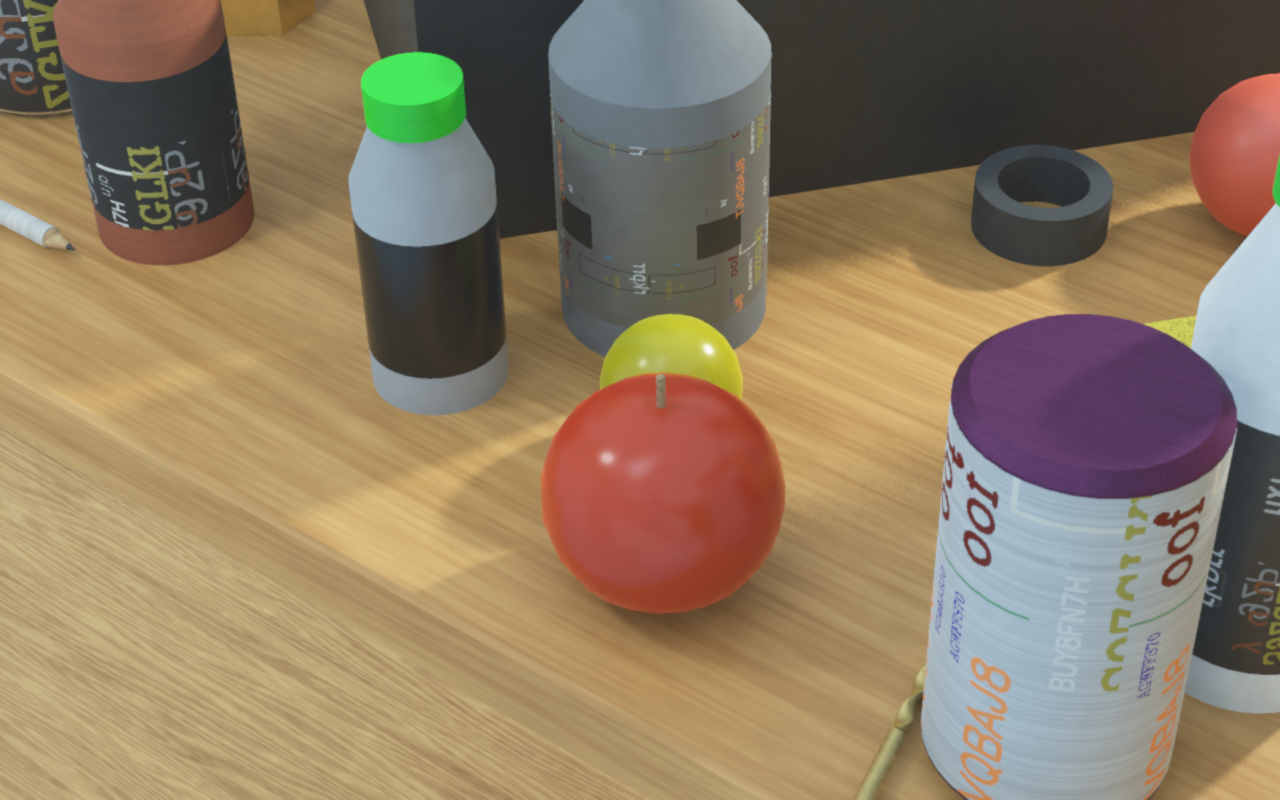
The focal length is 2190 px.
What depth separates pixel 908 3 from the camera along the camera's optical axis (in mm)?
753

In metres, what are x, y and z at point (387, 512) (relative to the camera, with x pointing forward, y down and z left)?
(0.662, 0.034, 0.077)

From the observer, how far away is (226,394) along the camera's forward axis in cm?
70.8

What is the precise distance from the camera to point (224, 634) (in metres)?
1.693

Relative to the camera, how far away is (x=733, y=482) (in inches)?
23.25

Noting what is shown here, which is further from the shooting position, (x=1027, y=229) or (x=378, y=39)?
(x=378, y=39)

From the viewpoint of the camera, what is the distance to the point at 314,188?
2.626ft

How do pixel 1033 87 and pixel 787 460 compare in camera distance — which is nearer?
pixel 787 460

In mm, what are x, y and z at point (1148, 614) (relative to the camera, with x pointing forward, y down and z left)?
(512, 50, -119)

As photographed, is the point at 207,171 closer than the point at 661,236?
No

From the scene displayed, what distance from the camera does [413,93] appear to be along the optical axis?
638 millimetres

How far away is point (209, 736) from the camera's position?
1611 mm

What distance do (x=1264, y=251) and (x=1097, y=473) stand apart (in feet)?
0.263

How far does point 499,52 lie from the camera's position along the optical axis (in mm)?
727

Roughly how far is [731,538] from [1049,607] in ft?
0.357

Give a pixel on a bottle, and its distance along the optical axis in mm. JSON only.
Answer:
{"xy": [427, 240], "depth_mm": 655}

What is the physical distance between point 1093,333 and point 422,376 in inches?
9.49

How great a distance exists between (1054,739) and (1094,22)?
12.96 inches
